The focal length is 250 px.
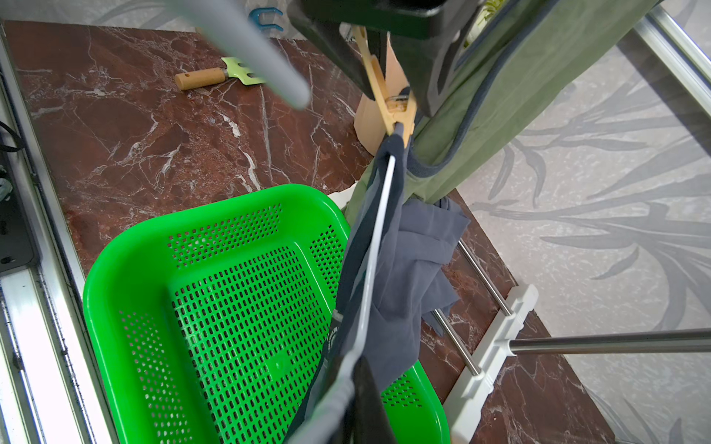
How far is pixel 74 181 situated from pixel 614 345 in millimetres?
722

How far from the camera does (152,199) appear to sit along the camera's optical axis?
0.343m

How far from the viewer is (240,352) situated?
1.027 ft

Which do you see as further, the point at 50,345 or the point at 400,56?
the point at 50,345

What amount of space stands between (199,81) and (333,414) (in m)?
0.519

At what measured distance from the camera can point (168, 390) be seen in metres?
0.248

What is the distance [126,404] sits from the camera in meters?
0.189

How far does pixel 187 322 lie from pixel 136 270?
93 mm

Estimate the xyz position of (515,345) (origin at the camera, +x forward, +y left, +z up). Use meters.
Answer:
(0.433, -0.292, -0.197)

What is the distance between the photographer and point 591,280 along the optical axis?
1.736ft

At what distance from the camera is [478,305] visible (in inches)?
20.80

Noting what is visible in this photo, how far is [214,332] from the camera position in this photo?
1.016 feet

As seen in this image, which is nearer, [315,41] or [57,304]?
[315,41]

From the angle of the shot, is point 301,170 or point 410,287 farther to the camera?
point 301,170

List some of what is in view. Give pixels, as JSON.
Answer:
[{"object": "hanger", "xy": [380, 230]}]

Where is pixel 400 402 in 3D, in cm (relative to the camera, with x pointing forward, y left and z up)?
(32.8, -7.0, -21.9)

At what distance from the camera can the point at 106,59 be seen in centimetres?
39.2

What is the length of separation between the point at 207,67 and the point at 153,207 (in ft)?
0.926
